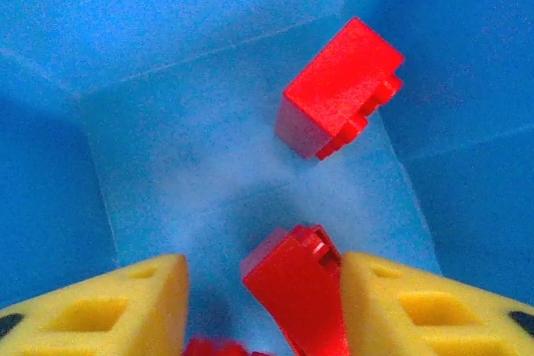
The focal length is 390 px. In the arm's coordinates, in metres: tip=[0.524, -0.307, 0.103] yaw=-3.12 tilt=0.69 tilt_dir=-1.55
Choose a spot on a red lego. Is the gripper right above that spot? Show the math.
Red lego: pixel (328, 103)
Spot straight below the gripper: (261, 267)
Offset right in the image ~ 0.018 m
Offset up in the image ~ 0.045 m
Image right, in the arm's axes = (cos(yaw), sin(yaw)) = (cos(-3.12), sin(-3.12)) = (-1.000, -0.022)
Image up, in the arm's axes = (-sin(yaw), cos(yaw)) = (0.022, -1.000)
Move = offset right * image right + offset up * image up = 0.018 * (-1.000, -0.022) + 0.045 * (0.022, -1.000) = (-0.017, -0.045) m
Goal = tip + move = (0.524, -0.307) + (-0.017, -0.045) = (0.507, -0.352) m
Distance to move = sqrt((-0.017)**2 + (-0.045)**2) = 0.048 m
Lined up (within 0.02 m)? 0.048 >= 0.02, so no
